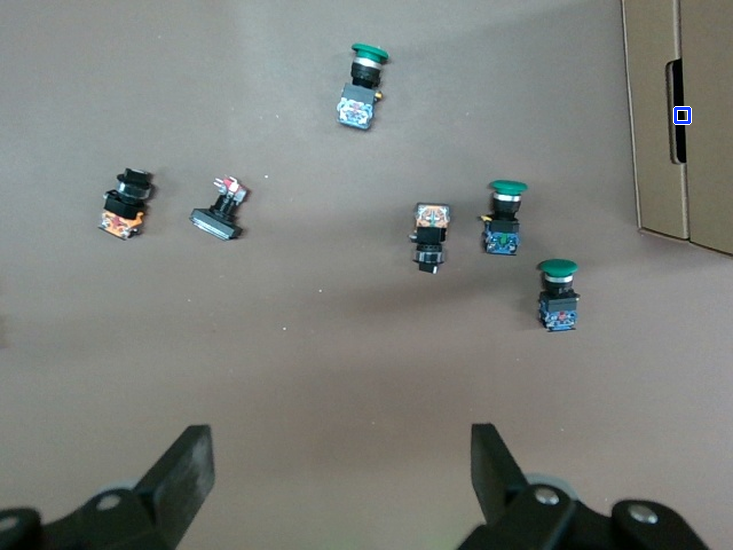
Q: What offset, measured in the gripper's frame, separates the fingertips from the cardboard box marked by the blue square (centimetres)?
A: 28.9 cm to the right / 17.5 cm up / 24.3 cm forward
